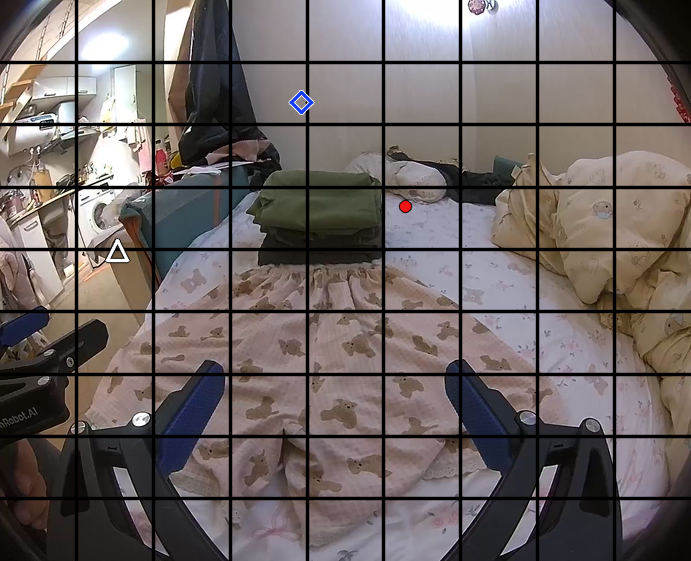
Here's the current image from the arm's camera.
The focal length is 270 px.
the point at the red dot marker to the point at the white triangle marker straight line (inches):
42.1
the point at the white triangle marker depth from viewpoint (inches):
26.0
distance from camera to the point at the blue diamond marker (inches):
50.1
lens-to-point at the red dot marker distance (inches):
38.8
